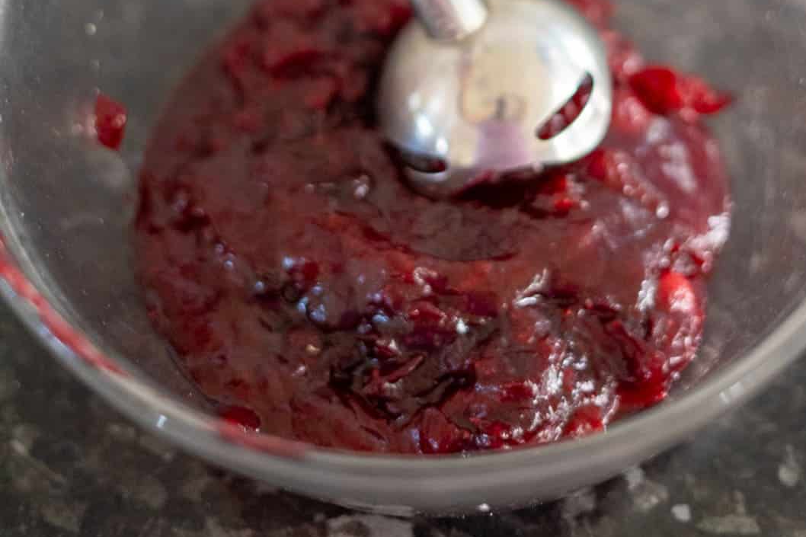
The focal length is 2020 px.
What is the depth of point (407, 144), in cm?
55.6
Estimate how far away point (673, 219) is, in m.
0.553
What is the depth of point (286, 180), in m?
0.550
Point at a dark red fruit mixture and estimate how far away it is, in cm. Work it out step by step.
Location: (407, 265)
Opposite edges: (144, 190), (703, 289)
Span in the image = sqrt((703 - 144)**2 + (289 - 190)**2) = 568 px
Actual span ~ 15.0 cm
Depth = focal length * actual span / span in the image = 2020 * 15.0 / 568 = 53.3 cm
